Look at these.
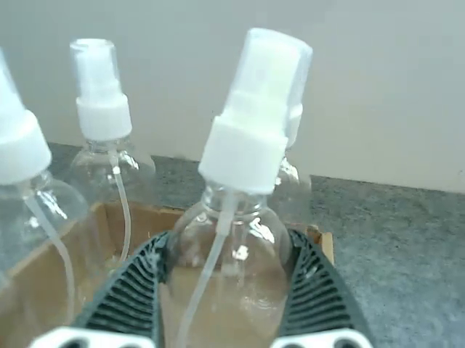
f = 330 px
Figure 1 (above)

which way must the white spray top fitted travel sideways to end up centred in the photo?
Right.
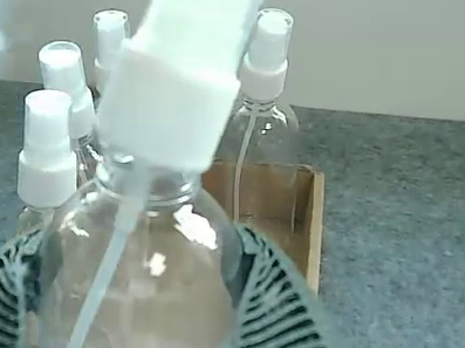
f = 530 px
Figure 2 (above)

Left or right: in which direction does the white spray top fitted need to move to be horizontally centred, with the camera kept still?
Right.
